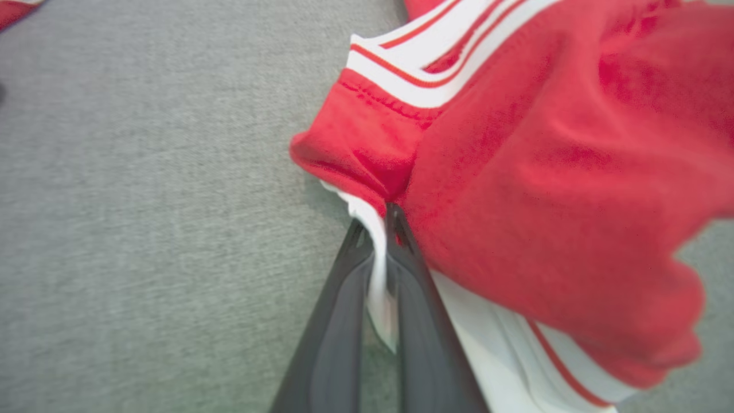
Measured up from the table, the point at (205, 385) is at 0 millimeters.
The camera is 97 millimeters above the table.
